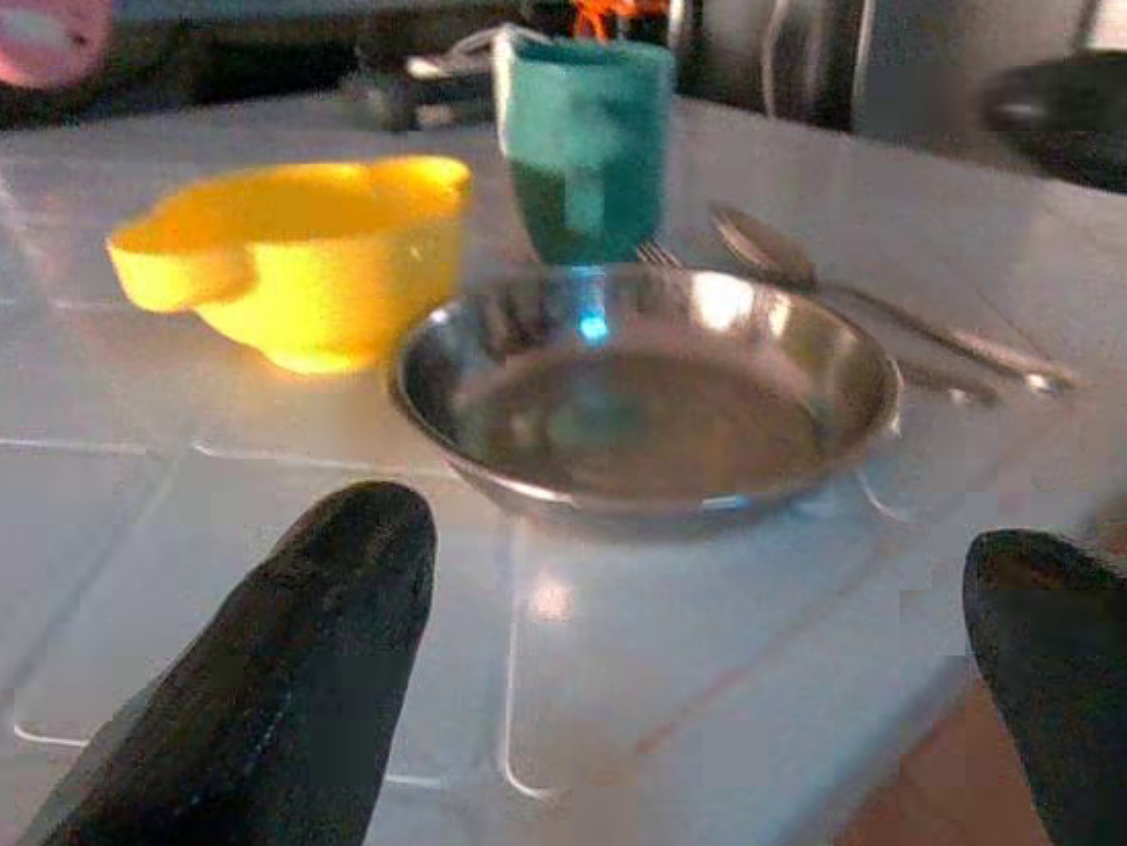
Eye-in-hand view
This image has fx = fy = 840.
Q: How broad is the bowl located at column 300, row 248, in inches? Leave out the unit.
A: 4.4
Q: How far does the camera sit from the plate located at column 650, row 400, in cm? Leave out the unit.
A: 30.3
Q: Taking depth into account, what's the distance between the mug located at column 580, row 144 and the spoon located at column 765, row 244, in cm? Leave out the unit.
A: 10.5
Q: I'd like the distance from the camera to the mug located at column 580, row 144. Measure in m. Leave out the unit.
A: 0.352
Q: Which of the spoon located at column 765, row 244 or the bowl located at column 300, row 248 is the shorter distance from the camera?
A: bowl
